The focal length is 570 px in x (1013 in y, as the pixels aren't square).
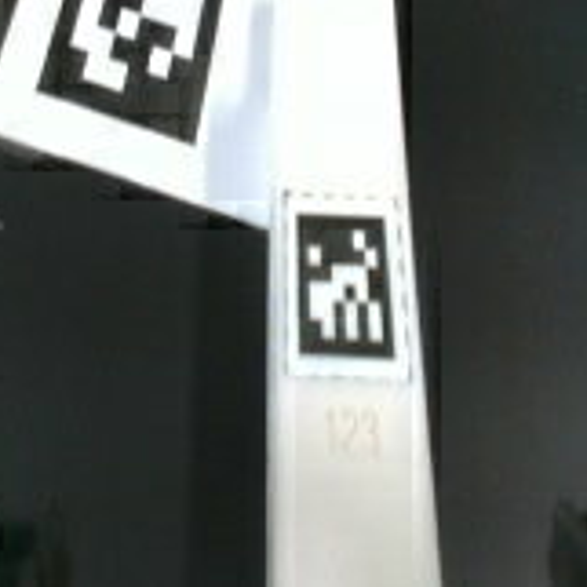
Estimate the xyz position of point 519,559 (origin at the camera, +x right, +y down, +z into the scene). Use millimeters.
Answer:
(54, 36, 142)

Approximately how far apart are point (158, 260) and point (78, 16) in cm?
5.8

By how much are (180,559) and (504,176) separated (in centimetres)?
11.1

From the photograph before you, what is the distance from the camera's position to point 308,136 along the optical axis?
0.134 meters

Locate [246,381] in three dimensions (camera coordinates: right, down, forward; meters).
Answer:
(-0.012, 0.013, 0.148)

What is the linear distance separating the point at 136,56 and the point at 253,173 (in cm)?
4.3

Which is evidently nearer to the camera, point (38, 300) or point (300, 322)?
point (300, 322)

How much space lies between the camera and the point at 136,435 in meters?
0.141

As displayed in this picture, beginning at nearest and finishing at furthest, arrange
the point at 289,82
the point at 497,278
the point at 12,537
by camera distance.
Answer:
1. the point at 12,537
2. the point at 289,82
3. the point at 497,278

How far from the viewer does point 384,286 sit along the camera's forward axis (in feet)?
0.408

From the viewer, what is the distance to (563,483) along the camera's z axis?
0.486 feet

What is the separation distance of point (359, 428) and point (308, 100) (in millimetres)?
48

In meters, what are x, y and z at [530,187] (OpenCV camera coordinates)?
(0.070, -0.018, 0.173)

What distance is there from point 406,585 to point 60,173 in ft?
0.371

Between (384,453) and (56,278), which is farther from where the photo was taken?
(56,278)

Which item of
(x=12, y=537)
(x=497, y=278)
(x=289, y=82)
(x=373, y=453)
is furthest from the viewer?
(x=497, y=278)

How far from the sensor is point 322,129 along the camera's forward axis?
13.5 cm

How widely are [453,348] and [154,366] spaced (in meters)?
0.079

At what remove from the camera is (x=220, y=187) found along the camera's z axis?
0.164 m

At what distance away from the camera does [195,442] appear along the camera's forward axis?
142 millimetres

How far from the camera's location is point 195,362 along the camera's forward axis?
0.148 meters

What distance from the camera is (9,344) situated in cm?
14.5

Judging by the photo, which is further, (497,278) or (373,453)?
(497,278)
